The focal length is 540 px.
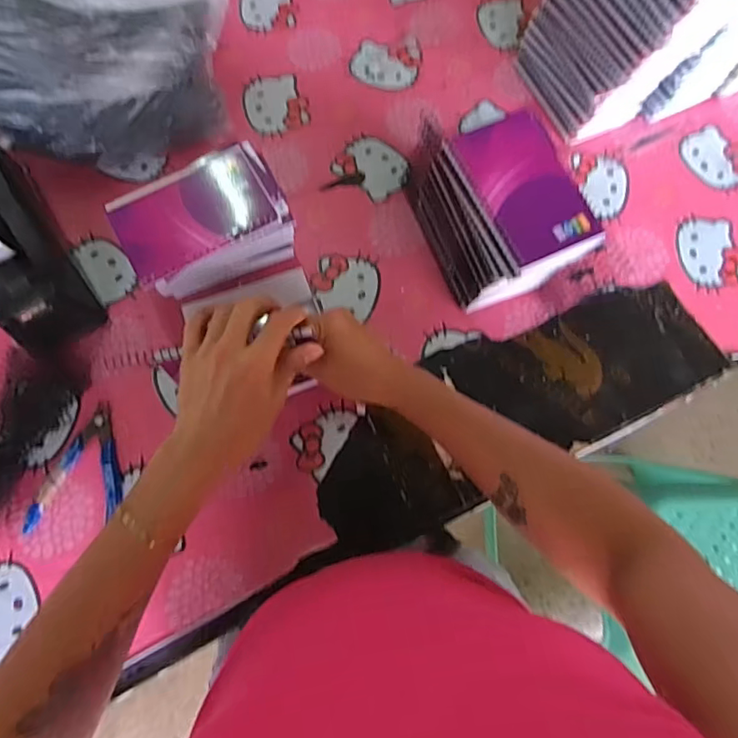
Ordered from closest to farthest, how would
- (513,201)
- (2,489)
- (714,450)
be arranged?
(513,201)
(2,489)
(714,450)

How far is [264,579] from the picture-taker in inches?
20.03

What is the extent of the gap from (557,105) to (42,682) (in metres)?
0.703

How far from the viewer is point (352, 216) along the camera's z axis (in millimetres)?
588

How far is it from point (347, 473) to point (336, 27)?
54.5 cm

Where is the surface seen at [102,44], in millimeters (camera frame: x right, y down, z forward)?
(-252, -307, 465)

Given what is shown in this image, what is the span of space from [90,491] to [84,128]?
356 mm

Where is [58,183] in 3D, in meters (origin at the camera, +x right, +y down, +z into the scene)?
(-0.348, -0.209, 0.571)

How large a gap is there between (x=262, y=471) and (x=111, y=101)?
0.398m

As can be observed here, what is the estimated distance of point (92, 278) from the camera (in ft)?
1.816

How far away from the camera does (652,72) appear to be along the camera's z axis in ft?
1.878

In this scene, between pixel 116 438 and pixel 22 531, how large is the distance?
0.355ft

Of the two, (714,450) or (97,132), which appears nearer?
(97,132)

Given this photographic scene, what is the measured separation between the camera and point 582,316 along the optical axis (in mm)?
577

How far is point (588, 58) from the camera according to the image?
1.752 ft

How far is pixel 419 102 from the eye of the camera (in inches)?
24.68

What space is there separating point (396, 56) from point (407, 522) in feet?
1.786

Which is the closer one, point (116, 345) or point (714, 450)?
point (116, 345)

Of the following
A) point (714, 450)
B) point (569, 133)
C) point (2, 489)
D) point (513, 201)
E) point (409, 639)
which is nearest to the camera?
point (409, 639)

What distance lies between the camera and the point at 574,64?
55.4 centimetres

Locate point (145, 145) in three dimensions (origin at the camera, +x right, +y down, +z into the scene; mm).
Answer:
(-247, -248, 559)

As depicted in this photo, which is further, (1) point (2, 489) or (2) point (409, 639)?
(1) point (2, 489)

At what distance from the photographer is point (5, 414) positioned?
0.510m
